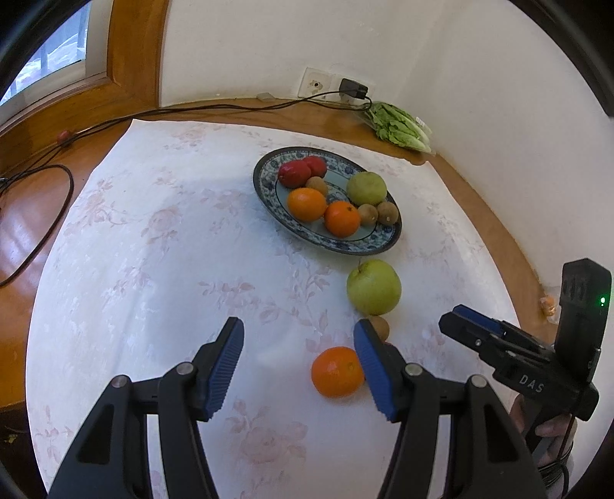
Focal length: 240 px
Along the camera's depth axis, is the orange at (x=337, y=375) closer or farther than the kiwi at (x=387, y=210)? Closer
Does the width of the green fruit at (x=374, y=285) fall short of 9.1 cm? Yes or no? Yes
To reach the orange at (x=337, y=375) in this image, which way should the green fruit at (x=374, y=285) go vertically? Down
Relative to the green fruit at (x=374, y=285), is the kiwi up or down in the image? Up
If someone dragged the orange at (x=337, y=375) to the blue patterned plate at (x=380, y=238), would that drag bring the object closer to the camera or farther from it? Farther
With the orange at (x=337, y=375) as the reference, is the blue patterned plate at (x=380, y=238) down or up on screen? Up
